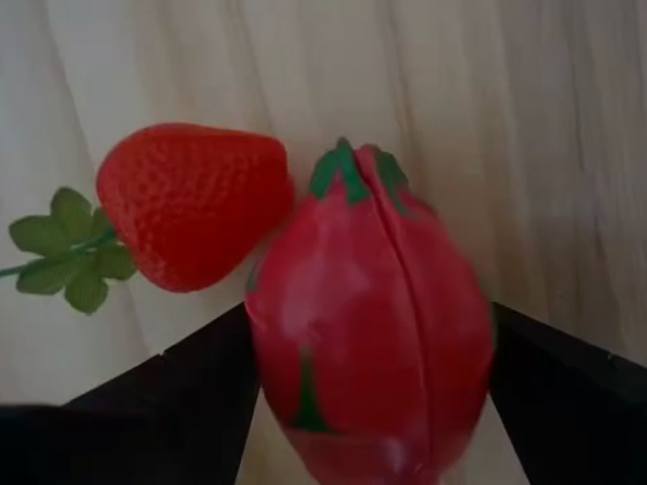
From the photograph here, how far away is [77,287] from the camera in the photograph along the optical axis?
12.7 centimetres

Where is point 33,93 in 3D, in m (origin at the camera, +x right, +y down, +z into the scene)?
(-0.079, -0.041, 0.120)

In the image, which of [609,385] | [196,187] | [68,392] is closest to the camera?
[609,385]

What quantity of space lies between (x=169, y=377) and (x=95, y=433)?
0.078ft

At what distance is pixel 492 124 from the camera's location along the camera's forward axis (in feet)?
0.31

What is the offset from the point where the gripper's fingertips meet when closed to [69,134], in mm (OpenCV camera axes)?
(-81, -49, 10)

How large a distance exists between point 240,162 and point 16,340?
0.337 ft

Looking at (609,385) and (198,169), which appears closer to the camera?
(609,385)

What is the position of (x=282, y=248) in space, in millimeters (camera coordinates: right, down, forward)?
(-7, 1, 75)

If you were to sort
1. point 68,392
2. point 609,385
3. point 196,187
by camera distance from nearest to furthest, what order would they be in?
point 609,385, point 196,187, point 68,392

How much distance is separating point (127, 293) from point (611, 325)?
0.12m

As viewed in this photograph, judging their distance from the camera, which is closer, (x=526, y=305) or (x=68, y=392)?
(x=526, y=305)

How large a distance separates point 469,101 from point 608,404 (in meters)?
0.06

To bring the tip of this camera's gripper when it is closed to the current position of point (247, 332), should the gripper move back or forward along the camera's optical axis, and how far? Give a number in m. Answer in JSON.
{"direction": "back", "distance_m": 0.022}

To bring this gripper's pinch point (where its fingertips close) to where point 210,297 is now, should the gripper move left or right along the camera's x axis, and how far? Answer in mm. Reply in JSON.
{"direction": "left", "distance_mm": 42}

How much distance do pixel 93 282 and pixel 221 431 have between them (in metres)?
0.07

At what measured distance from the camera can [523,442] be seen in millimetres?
85

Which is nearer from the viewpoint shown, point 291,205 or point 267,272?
point 267,272

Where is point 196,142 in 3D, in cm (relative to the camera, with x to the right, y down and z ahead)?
(-2.6, -2.0, 8.9)

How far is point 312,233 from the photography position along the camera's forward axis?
7.1 cm

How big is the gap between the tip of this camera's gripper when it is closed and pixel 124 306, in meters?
0.07

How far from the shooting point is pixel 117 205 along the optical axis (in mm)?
85

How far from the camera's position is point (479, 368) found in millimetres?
73

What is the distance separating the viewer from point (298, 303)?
0.07m

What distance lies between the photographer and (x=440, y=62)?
9.4cm

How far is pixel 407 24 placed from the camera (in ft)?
0.31

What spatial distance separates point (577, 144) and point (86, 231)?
0.12 m
